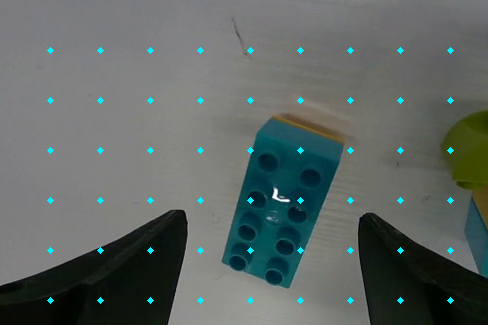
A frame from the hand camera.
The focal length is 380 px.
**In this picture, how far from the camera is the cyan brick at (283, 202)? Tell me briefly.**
Estimated at 14.3 centimetres.

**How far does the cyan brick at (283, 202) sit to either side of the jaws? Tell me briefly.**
From here, 0.5 centimetres to the right.

